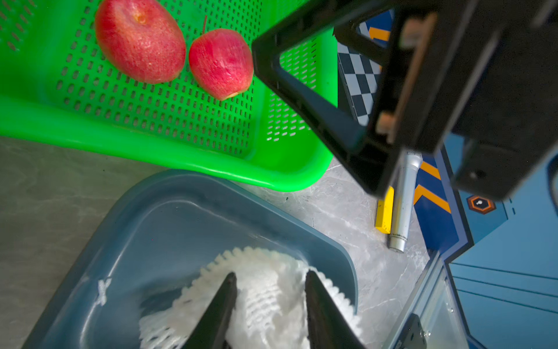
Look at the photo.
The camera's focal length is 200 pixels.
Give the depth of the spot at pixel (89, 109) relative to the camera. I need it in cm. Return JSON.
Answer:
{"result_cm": 16.0}
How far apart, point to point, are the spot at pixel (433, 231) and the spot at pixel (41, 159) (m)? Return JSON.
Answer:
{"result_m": 0.735}
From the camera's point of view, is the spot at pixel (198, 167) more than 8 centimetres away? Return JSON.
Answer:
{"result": true}
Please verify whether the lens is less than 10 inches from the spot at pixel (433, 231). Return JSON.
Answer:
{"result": false}
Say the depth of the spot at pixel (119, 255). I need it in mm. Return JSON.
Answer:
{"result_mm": 158}
